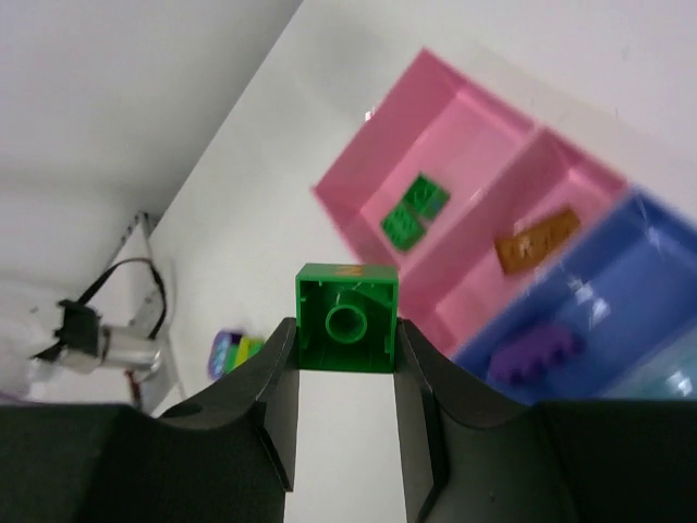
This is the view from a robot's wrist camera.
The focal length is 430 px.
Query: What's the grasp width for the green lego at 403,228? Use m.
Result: 0.039 m
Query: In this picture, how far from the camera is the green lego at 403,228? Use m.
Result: 0.401 m
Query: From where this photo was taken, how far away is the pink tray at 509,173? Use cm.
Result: 30.1 cm
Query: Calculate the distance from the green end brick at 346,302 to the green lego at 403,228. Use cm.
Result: 27.8 cm
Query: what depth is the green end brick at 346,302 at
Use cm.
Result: 13.1 cm
